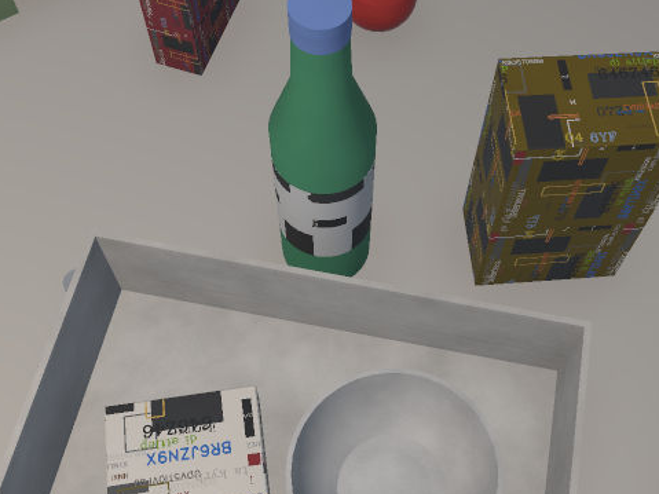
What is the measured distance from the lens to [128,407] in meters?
0.539

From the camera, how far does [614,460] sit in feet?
1.800

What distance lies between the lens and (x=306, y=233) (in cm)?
55.2

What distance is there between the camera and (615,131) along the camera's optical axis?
47.1 centimetres

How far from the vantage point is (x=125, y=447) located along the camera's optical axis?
527 mm

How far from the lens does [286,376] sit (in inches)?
22.65

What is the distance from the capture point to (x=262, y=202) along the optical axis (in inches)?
25.23

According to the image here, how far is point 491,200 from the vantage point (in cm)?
53.6

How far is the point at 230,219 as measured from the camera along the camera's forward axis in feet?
2.082

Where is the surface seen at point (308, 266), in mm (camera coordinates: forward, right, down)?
(590, -13, 13)
